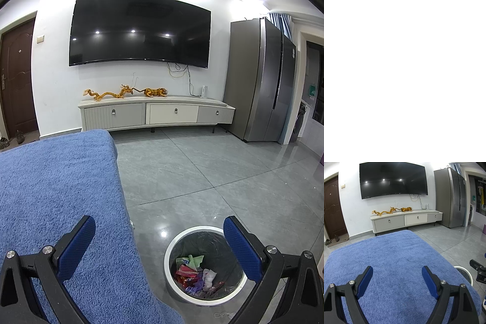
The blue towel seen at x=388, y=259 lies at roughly 11.6 in from the camera.
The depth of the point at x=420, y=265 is 10.4 in.
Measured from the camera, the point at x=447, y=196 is 57.5 in away.
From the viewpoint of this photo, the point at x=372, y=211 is 54.1 in away.
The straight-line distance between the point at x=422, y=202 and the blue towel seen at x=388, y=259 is 75.7 in.
